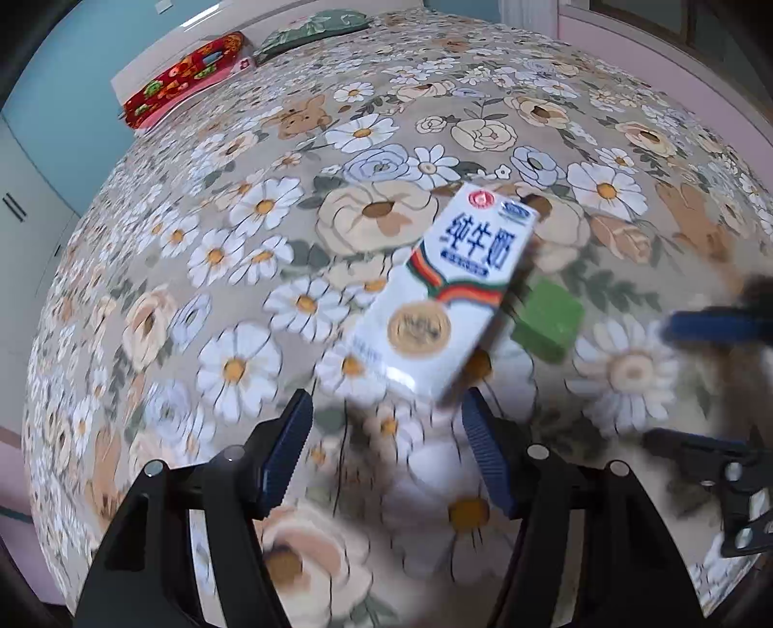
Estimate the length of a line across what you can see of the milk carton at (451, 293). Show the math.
True size ≈ 5.1 cm
Opposite edges: (404, 260), (492, 322)
Size in the image = √((492 - 404)² + (322 - 260)²) = 108 px
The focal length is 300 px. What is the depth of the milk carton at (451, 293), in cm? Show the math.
Depth = focal length · true size / size in the image = 300 · 5.1 / 108 = 14.2 cm
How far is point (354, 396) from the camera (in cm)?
15.2
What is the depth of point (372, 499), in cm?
12.8
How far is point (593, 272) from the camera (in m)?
0.16
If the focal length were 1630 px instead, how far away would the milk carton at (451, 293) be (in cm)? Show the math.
Depth = focal length · true size / size in the image = 1630 · 5.1 / 108 = 77.0 cm
